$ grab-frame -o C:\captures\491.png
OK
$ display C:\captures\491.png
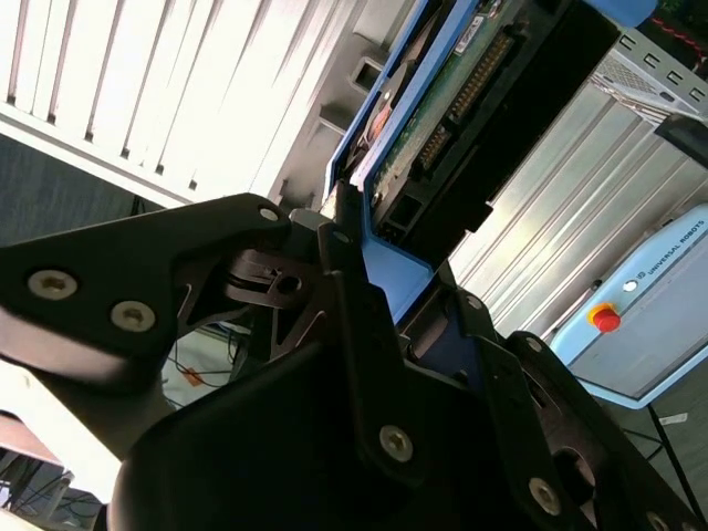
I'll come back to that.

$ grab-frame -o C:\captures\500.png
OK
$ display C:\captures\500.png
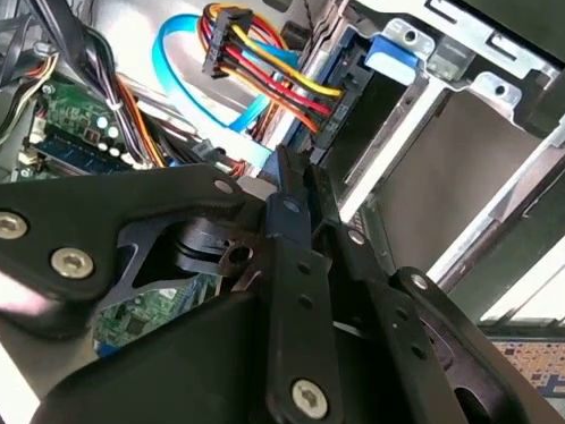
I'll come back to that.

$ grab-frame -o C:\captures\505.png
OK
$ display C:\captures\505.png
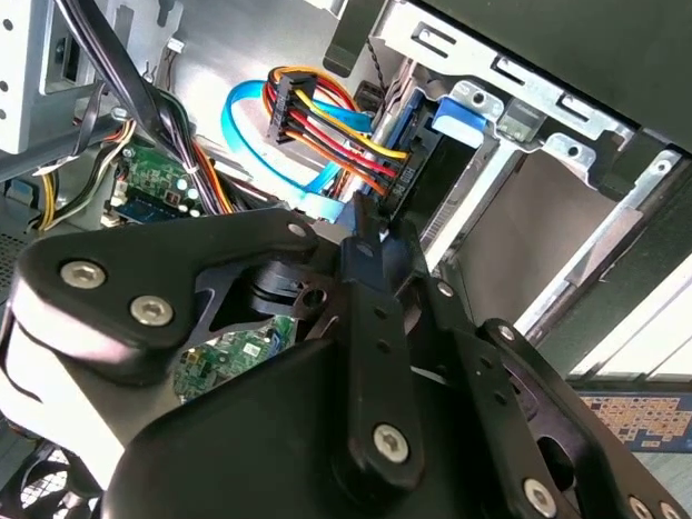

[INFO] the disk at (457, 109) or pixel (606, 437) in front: Pixel (606, 437)
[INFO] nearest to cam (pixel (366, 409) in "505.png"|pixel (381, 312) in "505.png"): Pixel (366, 409) in "505.png"
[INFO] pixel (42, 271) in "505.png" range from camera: 7 centimetres
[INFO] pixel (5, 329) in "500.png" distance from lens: 7 centimetres
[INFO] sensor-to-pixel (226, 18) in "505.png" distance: 27 centimetres
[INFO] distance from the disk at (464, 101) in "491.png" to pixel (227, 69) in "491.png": 39 centimetres
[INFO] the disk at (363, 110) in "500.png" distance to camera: 16 centimetres
